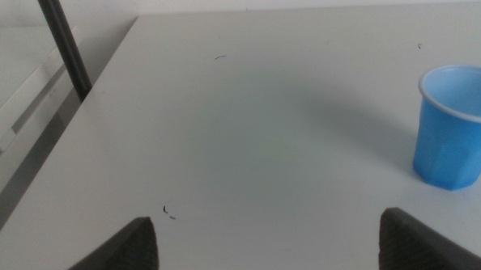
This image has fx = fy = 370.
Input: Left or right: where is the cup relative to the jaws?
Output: Right
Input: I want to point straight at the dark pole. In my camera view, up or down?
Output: Up
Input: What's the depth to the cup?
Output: 24.1 centimeters
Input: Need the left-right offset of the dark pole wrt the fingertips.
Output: 20.9 centimeters to the left
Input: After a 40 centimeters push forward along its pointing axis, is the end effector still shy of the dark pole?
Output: Nope
